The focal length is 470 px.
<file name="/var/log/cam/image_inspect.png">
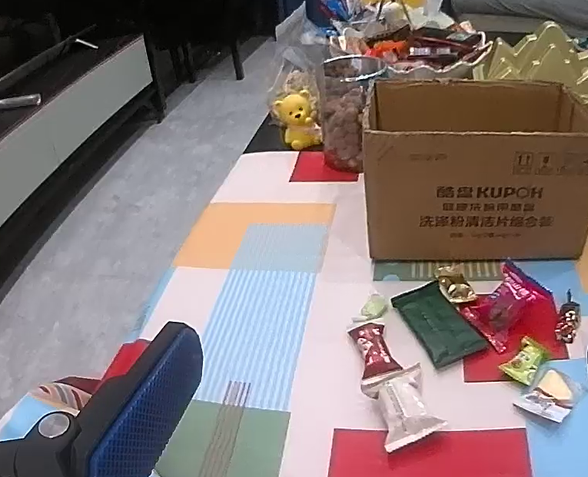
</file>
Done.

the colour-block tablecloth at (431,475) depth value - 310 millimetres
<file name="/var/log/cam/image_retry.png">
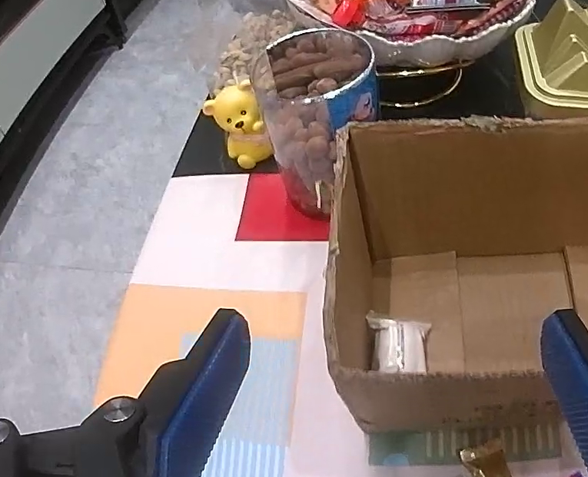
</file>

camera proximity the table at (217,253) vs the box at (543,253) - The box
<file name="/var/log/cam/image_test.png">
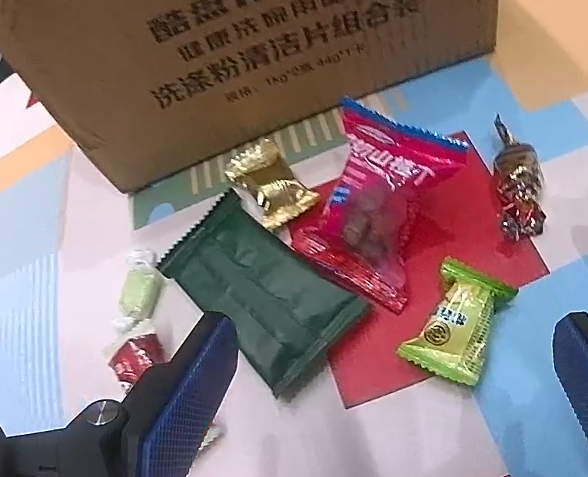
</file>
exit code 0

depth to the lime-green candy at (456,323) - 163 millimetres
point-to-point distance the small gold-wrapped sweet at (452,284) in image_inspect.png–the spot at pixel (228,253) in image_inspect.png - 257 millimetres
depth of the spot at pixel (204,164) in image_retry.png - 507 millimetres
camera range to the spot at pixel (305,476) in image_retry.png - 305 millimetres
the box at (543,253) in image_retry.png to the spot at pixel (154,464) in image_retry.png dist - 352 millimetres
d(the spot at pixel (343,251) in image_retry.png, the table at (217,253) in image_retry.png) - 214 millimetres
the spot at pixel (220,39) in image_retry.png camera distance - 462 millimetres
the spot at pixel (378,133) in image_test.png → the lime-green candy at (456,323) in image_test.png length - 81 millimetres
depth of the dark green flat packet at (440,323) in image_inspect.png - 409 millimetres
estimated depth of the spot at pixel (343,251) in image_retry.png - 242 millimetres
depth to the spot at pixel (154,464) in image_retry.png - 74 millimetres
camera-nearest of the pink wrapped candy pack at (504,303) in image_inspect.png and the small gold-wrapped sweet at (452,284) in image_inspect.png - The pink wrapped candy pack
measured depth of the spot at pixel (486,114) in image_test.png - 219 millimetres
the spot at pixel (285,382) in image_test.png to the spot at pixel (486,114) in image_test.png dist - 161 millimetres
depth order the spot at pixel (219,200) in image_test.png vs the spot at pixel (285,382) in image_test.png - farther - The spot at pixel (219,200) in image_test.png
